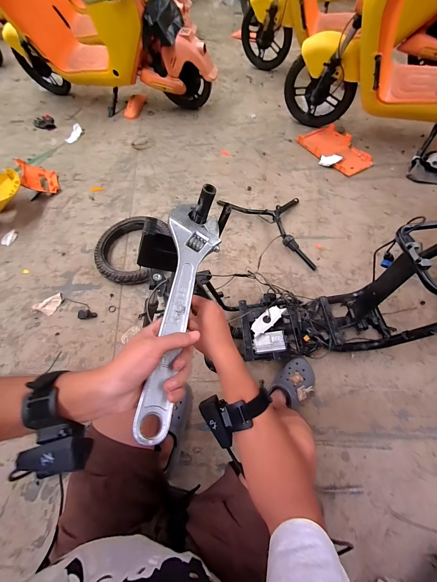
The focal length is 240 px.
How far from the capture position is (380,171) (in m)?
1.274

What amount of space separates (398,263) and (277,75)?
6.551 ft

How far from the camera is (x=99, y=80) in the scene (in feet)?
5.202

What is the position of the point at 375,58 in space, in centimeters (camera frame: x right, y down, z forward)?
(65.8, -97.5, 100.5)

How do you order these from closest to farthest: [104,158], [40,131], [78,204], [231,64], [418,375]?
1. [418,375]
2. [78,204]
3. [104,158]
4. [40,131]
5. [231,64]

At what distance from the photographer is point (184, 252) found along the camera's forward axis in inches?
14.97

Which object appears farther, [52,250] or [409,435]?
[52,250]

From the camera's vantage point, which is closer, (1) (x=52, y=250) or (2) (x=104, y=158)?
(1) (x=52, y=250)

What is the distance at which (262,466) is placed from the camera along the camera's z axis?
12.34 inches

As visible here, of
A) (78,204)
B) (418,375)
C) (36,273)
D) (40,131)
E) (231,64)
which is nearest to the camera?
(418,375)

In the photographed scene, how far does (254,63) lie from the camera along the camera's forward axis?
1861 mm

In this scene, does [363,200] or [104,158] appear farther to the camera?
[104,158]

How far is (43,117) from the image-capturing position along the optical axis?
167.6cm

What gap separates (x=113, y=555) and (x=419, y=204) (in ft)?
5.222

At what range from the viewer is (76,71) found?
1564 mm

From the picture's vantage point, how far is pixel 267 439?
31.7cm

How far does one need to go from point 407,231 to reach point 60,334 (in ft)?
3.981

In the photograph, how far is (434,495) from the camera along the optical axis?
670 mm

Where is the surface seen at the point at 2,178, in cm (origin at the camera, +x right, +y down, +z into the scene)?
(-107.9, -56.3, 119.8)

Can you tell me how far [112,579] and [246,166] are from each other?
4.977 feet

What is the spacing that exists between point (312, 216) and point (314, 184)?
0.747 ft

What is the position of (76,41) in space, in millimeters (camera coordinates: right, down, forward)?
(-1001, -1757, 1687)

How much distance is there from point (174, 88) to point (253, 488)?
6.350 feet
